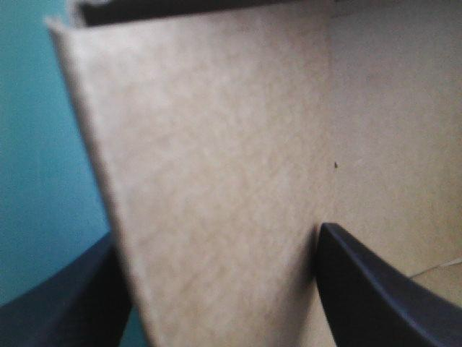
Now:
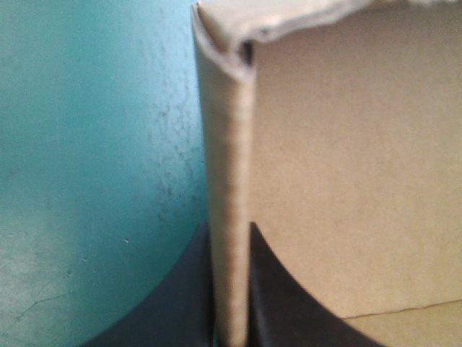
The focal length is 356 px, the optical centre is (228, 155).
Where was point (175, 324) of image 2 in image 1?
on the gripper
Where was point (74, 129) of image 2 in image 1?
[54, 174]
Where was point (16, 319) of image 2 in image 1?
out of view
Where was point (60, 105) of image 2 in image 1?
[41, 155]
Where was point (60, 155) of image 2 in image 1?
[40, 197]
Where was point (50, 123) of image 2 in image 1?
[32, 170]
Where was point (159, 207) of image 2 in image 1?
hidden
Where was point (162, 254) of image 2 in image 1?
hidden
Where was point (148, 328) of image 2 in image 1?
on the gripper
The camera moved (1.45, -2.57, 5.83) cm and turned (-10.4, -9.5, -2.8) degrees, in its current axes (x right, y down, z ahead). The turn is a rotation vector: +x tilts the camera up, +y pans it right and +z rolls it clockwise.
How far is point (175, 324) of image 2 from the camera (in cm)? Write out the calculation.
In image 1: it moves with the camera, so can't triangulate
Depth ≈ 6.4 cm
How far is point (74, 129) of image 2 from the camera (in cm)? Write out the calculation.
In image 1: (54, 174)
Lens distortion: small
Corrected for the turn = (54, 174) rotated by (10.4, 9.5, 2.8) degrees = (122, 103)
Parallax in x = 122 − 74 = 48 px
Pixels from centre = 122 − 228 = -106 px
Depth = (focal length × move right − pixels from centre × move ahead) ÷ parallax = (356 × 1.45 − (-106) × 5.83) ÷ 48 = (516.2 − (-617.98)) ÷ 48 = 1134.18 ÷ 48 = 23.6 cm
